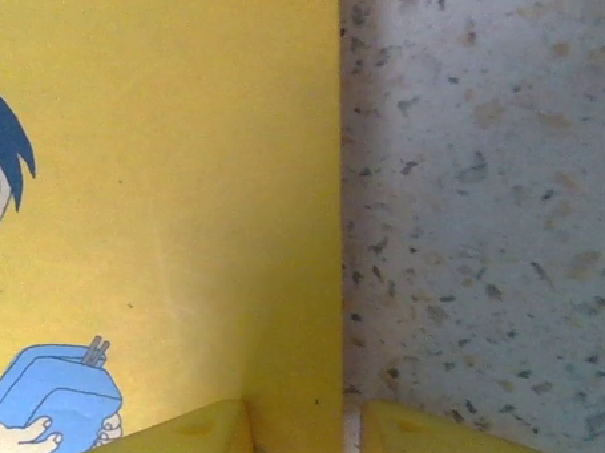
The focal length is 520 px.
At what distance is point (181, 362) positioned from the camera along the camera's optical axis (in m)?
0.10

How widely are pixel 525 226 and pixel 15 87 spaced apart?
8.9cm

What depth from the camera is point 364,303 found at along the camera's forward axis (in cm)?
9.2

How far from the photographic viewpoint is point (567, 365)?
0.264 feet

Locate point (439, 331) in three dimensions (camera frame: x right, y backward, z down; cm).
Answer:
(2.3, -8.8, 1.8)

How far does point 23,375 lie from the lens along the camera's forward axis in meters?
0.10

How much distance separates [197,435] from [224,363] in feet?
0.06

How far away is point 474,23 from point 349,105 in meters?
0.02

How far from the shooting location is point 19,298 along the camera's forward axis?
10.0 centimetres

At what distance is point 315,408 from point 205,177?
0.04 m

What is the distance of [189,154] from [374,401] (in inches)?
2.04

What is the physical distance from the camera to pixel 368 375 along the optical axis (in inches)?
3.74

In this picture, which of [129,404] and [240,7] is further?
[129,404]

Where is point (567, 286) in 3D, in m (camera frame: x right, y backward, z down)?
(0.040, -0.078, 0.009)

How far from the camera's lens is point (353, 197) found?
8.9 centimetres

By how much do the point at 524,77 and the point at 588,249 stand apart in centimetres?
2.6

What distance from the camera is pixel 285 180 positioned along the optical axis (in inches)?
3.27

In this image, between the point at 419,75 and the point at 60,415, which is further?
the point at 60,415

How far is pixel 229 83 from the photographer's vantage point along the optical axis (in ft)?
0.27

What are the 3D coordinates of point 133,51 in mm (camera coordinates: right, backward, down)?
(-27, -84, -28)
